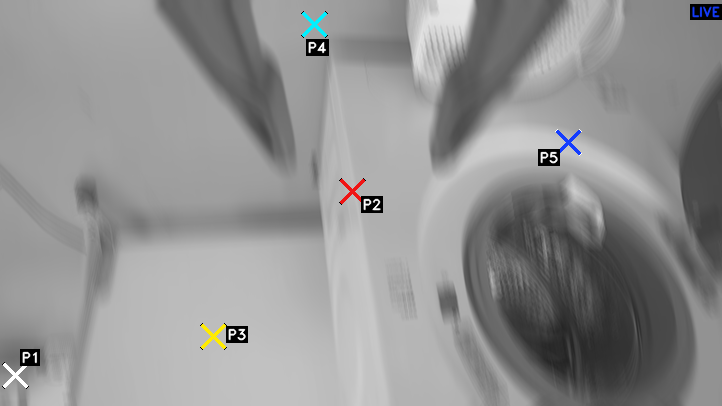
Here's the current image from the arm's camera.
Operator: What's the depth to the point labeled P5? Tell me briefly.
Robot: Around 48.6 cm.
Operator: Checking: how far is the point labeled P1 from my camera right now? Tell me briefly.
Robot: It's 195.7 cm away.
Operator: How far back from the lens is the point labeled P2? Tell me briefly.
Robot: Roughly 40.5 cm.
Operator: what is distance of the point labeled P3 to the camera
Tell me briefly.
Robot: 80.2 cm, roughly.
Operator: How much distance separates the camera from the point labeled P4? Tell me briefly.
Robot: 50.7 cm.
